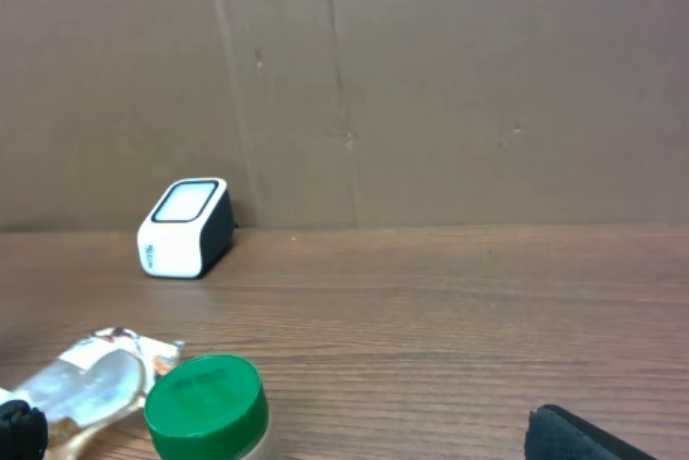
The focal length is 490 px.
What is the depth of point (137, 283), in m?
0.600
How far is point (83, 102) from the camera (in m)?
0.718
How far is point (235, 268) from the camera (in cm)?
59.2
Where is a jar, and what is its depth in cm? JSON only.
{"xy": [207, 409], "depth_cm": 25.5}
